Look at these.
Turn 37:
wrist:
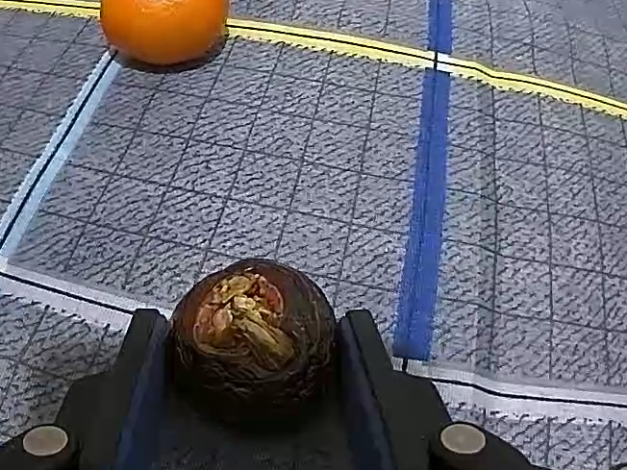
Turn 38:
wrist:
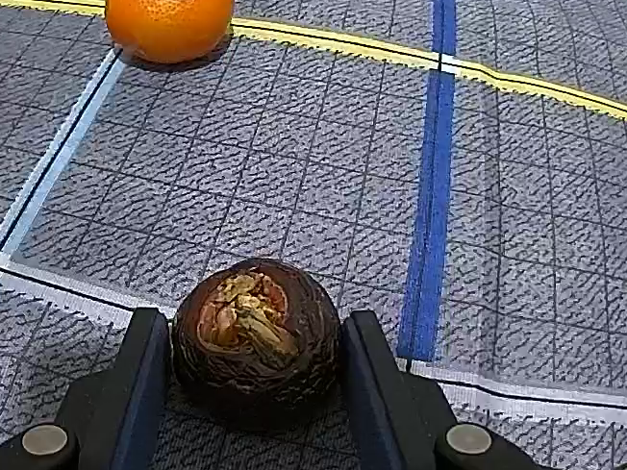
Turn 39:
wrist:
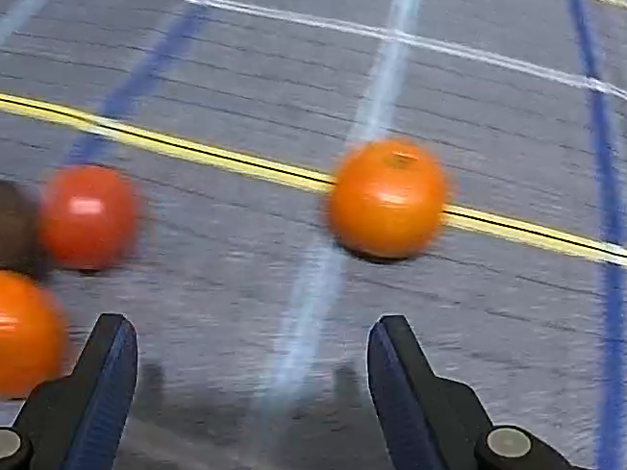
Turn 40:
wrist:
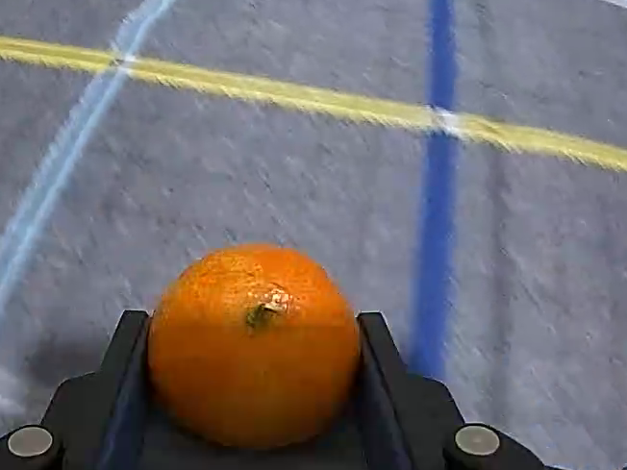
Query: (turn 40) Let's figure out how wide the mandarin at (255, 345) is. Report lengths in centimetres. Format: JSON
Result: {"answer_cm": 3.8}
